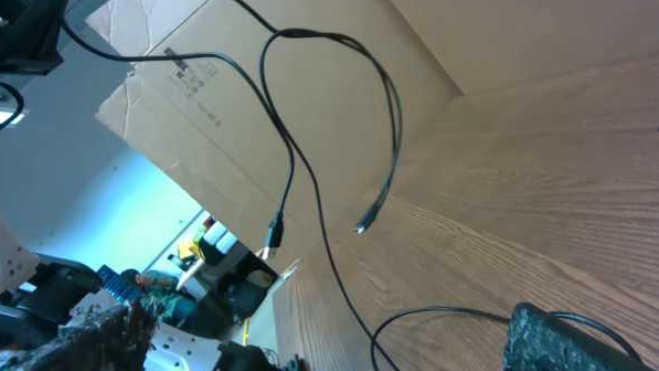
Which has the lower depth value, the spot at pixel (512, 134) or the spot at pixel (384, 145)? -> spot at pixel (512, 134)
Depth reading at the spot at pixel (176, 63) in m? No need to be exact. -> 0.99
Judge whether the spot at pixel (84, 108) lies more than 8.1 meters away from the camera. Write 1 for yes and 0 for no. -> 0
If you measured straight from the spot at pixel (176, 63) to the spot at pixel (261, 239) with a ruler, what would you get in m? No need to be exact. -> 0.55
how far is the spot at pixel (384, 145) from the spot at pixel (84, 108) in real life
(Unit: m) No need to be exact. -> 3.52
